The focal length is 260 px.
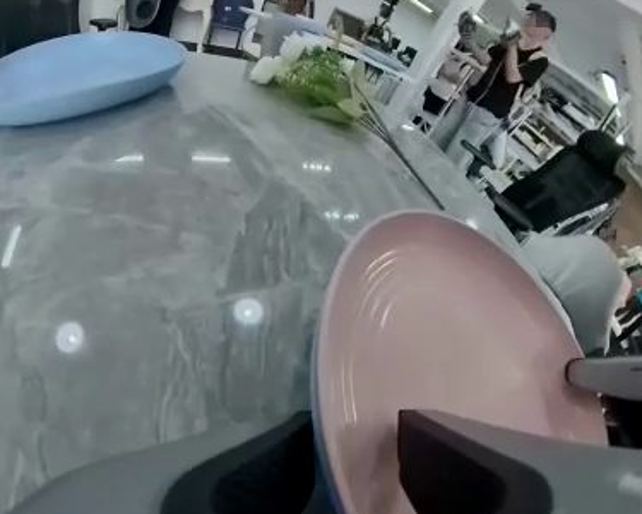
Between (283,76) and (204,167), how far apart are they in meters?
0.221

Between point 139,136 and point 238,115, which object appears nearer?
point 139,136

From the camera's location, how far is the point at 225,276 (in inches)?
5.44

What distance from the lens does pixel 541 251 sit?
2.495 ft

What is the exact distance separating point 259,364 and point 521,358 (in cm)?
17.8

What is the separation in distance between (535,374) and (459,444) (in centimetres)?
15.1

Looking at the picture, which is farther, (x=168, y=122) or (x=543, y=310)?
(x=168, y=122)

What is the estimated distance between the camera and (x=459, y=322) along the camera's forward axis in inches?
5.68

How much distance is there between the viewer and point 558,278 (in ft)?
2.385

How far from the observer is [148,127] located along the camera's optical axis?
19.7 cm

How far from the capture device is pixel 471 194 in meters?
0.370

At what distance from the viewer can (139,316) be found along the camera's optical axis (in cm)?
10.9

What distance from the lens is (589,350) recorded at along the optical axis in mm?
580

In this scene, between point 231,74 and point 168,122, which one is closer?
point 168,122

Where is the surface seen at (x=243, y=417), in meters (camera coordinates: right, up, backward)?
(-0.035, -0.067, -0.098)

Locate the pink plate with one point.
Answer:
[459,353]

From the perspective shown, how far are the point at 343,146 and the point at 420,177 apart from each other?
11.2cm

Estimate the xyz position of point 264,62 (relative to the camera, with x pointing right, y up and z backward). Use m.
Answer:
(-0.084, 0.271, -0.322)
